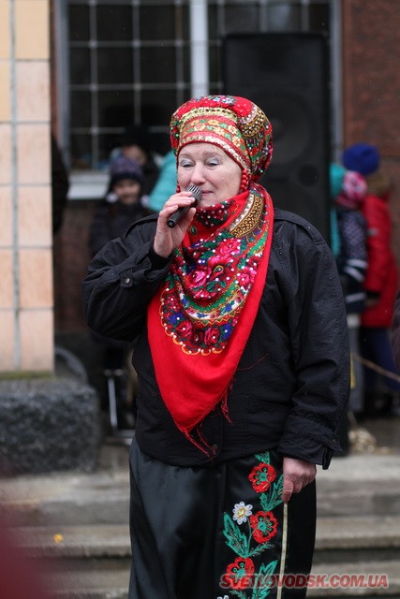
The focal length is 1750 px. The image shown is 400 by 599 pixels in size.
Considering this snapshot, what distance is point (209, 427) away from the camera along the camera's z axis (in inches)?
209

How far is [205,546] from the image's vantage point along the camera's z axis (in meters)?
5.37

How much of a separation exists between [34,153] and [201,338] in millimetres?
5270

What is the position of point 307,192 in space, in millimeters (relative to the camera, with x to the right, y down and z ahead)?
(650, -647, 10539)

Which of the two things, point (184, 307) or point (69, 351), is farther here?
point (69, 351)

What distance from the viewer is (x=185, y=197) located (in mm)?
5119

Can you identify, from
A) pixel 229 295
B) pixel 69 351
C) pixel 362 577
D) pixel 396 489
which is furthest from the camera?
pixel 69 351

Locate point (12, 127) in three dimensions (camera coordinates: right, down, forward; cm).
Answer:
(-111, -102, 1034)

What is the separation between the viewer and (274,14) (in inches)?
589

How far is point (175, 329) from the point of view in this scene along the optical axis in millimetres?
5316

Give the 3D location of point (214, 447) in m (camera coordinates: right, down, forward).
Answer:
(0.04, 0.45, 5.29)

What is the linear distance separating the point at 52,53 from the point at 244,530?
9.44 metres

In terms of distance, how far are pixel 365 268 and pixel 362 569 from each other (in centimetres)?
456

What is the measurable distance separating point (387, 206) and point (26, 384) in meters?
4.48

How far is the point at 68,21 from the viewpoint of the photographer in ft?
48.2

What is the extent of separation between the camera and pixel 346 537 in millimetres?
8547

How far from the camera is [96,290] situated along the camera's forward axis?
5408 millimetres

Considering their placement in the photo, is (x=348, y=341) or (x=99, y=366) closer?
(x=348, y=341)

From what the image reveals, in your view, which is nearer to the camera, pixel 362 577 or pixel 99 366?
pixel 362 577

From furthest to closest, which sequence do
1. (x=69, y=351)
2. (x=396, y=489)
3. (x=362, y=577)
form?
1. (x=69, y=351)
2. (x=396, y=489)
3. (x=362, y=577)

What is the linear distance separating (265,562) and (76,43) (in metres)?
9.92

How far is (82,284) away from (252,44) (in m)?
5.11

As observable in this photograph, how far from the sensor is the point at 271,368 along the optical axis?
210 inches
